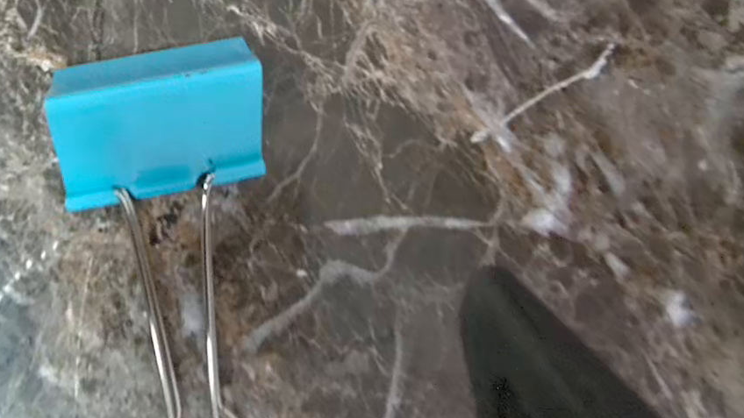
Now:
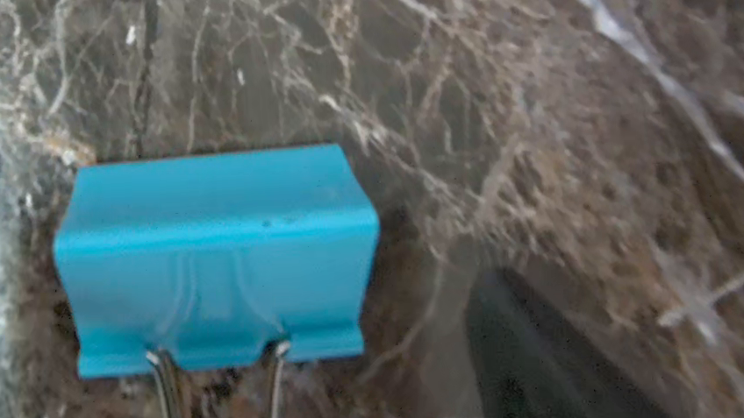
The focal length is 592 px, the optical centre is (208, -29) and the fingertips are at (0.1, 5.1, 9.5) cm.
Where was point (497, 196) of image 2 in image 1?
[356, 65]
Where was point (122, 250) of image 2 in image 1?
[90, 103]
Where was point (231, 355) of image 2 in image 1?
[174, 186]
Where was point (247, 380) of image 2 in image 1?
[188, 209]
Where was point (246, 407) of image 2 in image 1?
[188, 228]
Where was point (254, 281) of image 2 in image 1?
[186, 128]
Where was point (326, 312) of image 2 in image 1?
[240, 151]
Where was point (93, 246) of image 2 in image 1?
[70, 103]
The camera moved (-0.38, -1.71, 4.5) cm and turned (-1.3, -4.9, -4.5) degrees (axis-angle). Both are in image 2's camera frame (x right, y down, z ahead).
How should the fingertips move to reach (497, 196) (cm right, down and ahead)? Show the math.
Same point in image 1: (356, 65)
Lens distortion: small
With the camera's turn undone = (356, 65) rotated by (1.3, 4.9, 4.5) degrees = (403, 67)
Parallax in y = 67 - 196 = -129 px
Pixels from centre = 67 - (-29) = 96 px
Depth = (focal length * move down - pixels from centre * move ahead) / parallax = (592 * (-1.71) - 96 * 4.5) / (-129) = (-1012.32 - 432) / (-129) = -1444.32 / (-129) = 11.2 cm
Right of the camera ~ 5.5 cm
Down from the camera ~ 4.0 cm
From the fingertips = (right, down, depth) - fingertips = (5.5, 4.0, 11.2) - (0.1, 5.1, 9.5) = (5.4, -1.1, 1.7) cm
Would the fingertips close on that exact spot? no
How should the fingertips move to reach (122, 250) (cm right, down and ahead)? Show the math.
Same point in image 1: (90, 103)
Lens distortion: small
With the camera's turn undone = (90, 103) rotated by (1.3, 4.9, 4.5) degrees = (133, 80)
Parallax in y = 80 - 250 = -170 px
Pixels from centre = 80 - (-29) = 109 px
Depth = (focal length * move down - pixels from centre * move ahead) / parallax = (592 * (-1.71) - 109 * 4.5) / (-170) = (-1012.32 - 490.5) / (-170) = -1502.82 / (-170) = 8.8 cm
Right of the camera ~ -1.3 cm
Down from the camera ~ 3.9 cm
From the fingertips = (right, down, depth) - fingertips = (-1.3, 3.9, 8.8) - (0.1, 5.1, 9.5) = (-1.4, -1.2, -0.7) cm
Would the fingertips close on that exact spot? maybe
